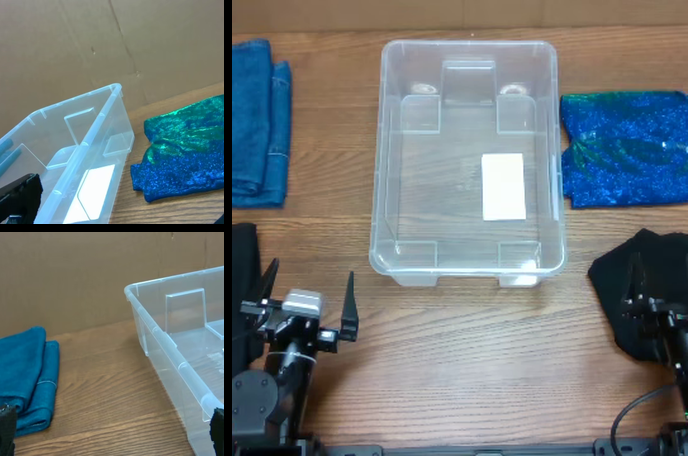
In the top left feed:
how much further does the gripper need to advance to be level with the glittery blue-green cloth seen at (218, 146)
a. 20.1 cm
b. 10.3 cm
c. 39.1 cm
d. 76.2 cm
a.
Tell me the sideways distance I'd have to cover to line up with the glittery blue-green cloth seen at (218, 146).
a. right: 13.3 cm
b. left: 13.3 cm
a.
